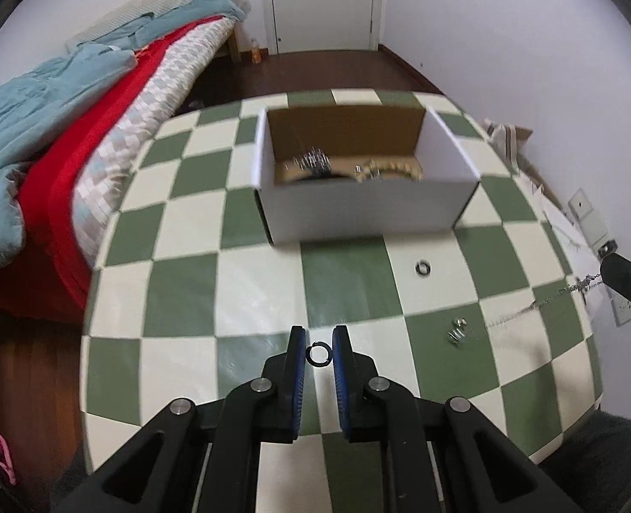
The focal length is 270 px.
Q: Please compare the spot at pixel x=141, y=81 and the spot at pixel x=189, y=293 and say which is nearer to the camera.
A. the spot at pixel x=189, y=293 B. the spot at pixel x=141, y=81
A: A. the spot at pixel x=189, y=293
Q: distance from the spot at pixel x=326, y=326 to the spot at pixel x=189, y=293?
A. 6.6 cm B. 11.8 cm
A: B. 11.8 cm
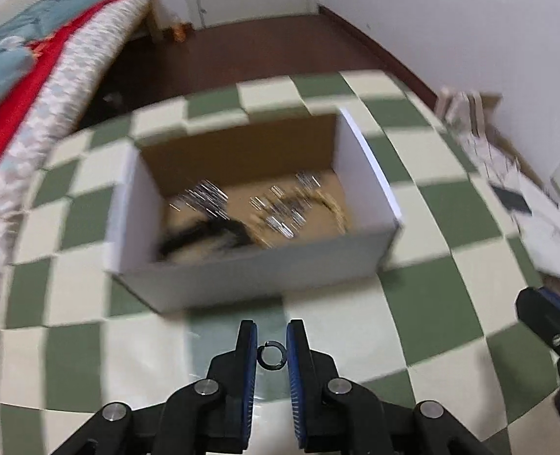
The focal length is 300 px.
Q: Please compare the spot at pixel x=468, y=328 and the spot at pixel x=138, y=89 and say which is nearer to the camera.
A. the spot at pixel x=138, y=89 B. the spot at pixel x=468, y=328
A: B. the spot at pixel x=468, y=328
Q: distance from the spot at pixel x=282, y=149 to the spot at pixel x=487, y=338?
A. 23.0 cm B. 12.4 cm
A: A. 23.0 cm
